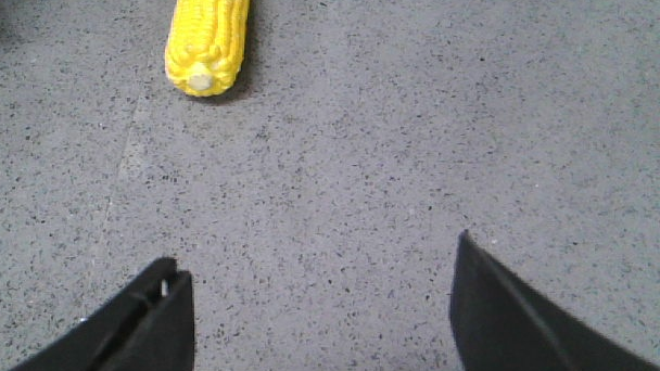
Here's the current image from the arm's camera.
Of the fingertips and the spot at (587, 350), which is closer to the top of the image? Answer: The fingertips are nearer the top of the image than the spot at (587, 350).
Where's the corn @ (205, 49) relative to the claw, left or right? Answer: That's left.
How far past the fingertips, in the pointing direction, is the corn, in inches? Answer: The corn: 8.8 inches.
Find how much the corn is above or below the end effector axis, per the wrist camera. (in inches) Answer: Target offset 0.5 inches up.
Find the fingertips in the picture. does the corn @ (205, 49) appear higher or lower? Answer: In the picture, the corn @ (205, 49) appears higher than the fingertips.
